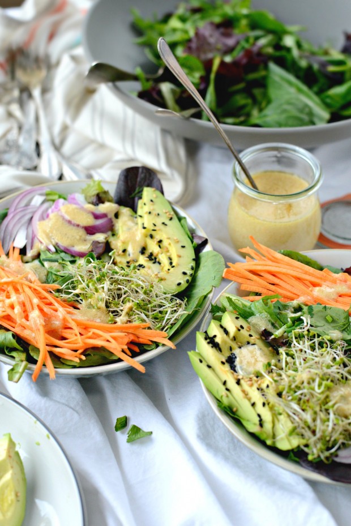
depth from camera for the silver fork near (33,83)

The depth is 78.8cm.

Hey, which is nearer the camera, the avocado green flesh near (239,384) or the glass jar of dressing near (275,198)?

the avocado green flesh

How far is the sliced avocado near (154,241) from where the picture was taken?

Approximately 56.3cm.

